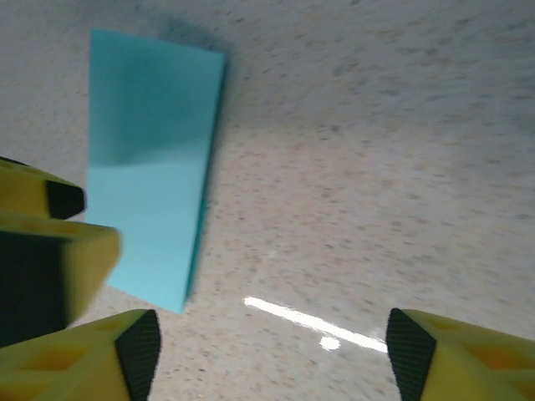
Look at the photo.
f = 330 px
the turquoise paper end-to-end length	193 mm
